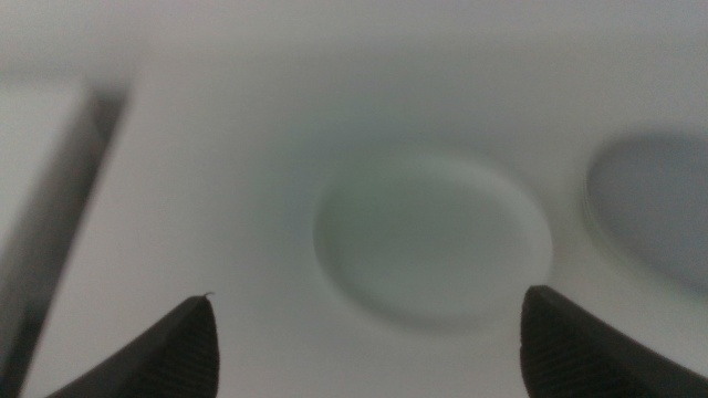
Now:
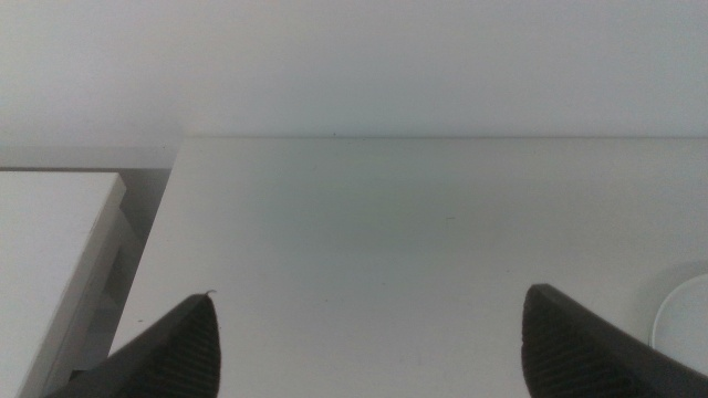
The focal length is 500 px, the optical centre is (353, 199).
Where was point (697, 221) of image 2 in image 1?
[643, 99]
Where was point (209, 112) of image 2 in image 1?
[175, 23]
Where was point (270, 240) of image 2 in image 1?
[239, 133]
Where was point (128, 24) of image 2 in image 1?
out of view
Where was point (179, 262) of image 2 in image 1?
[151, 154]
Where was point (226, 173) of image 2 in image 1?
[194, 81]
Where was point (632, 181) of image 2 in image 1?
[582, 71]
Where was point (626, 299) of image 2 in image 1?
[576, 160]
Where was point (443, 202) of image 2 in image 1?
[404, 96]
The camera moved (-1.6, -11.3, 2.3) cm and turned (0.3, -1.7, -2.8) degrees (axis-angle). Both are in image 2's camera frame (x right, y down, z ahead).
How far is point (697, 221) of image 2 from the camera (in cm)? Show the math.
In image 1: (643, 99)
Lens distortion: small
Without the rotation = (643, 99) rotated by (-0.3, 1.7, 2.8) degrees = (667, 115)
Parallax in y = 115 - 221 = -106 px
Pixels from centre = 115 - 199 = -84 px
Depth = (focal length * move down - pixels from centre * move ahead) / parallax = (500 * (-11.3) - (-84) * 2.3) / (-106) = (-5650 - (-193.2)) / (-106) = -5456.8 / (-106) = 51.5 cm
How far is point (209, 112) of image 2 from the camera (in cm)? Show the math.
In image 1: (175, 23)
Lens distortion: small
Without the rotation = (175, 23) rotated by (-0.3, 1.7, 2.8) degrees = (200, 20)
Parallax in y = 20 - 112 = -92 px
Pixels from centre = 20 - 199 = -179 px
Depth = (focal length * move down - pixels from centre * move ahead) / parallax = (500 * (-11.3) - (-179) * 2.3) / (-92) = (-5650 - (-411.7)) / (-92) = -5238.3 / (-92) = 56.9 cm
